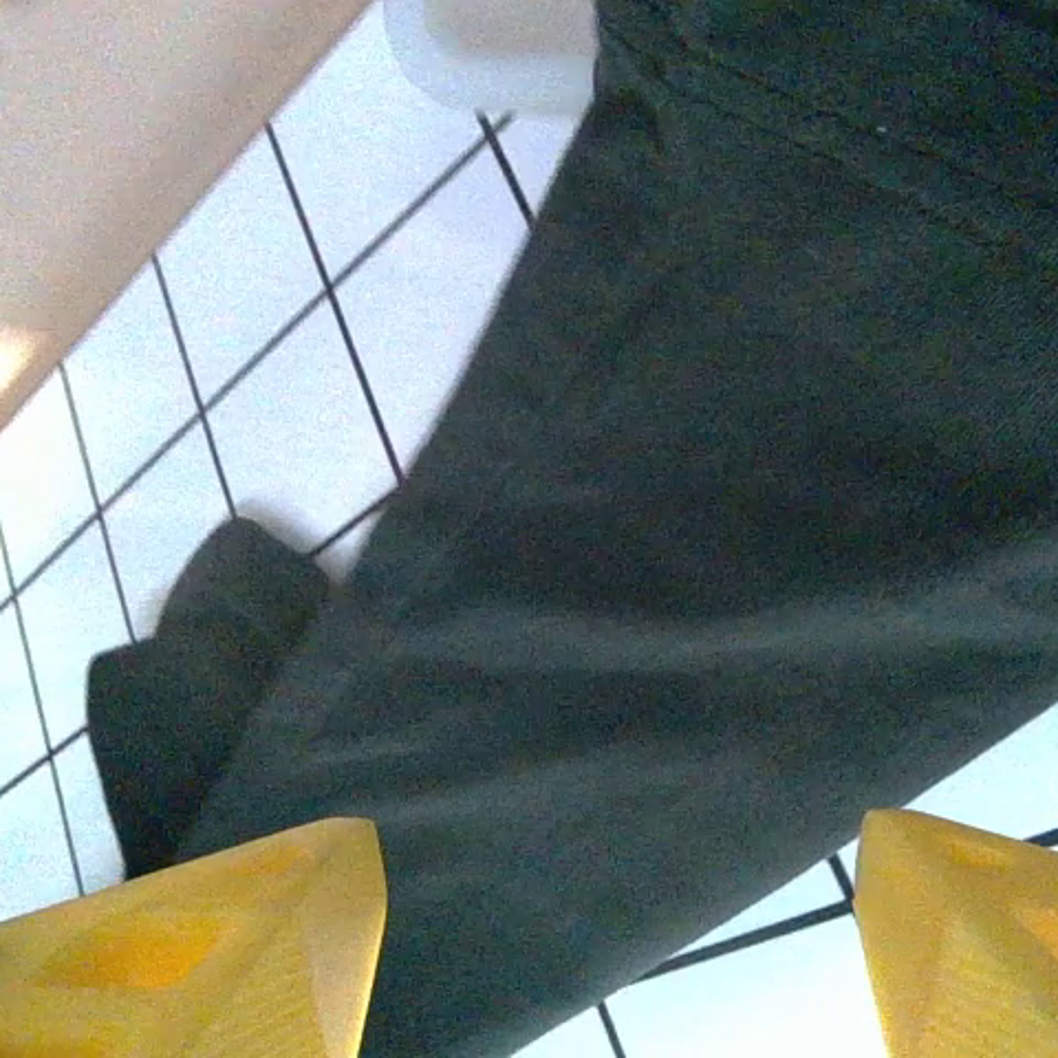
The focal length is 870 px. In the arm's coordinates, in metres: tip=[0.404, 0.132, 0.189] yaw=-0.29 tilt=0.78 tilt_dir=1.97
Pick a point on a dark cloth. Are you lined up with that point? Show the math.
Dark cloth: at (821, 441)
Going straight down, the gripper lands at: (931, 722)
Error right in the image ≈ -0.018 m
Error up in the image ≈ 0.070 m
Image right, in the arm's axes = (cos(yaw), sin(yaw)) = (cos(-0.29), sin(-0.29)) = (0.958, -0.286)
Image up, in the arm's axes = (-sin(yaw), cos(yaw)) = (0.286, 0.958)
Move = error right × image right + error up × image up = -0.018 × (0.958, -0.286) + 0.070 × (0.286, 0.958) = (0.003, 0.072) m
New position = tip + move = (0.404, 0.132) + (0.003, 0.072) = (0.407, 0.204) m
Length of the move = √(0.003² + 0.072²) = 0.072 m
Lined up (within 0.02 m)? 0.072 ≥ 0.02, so no
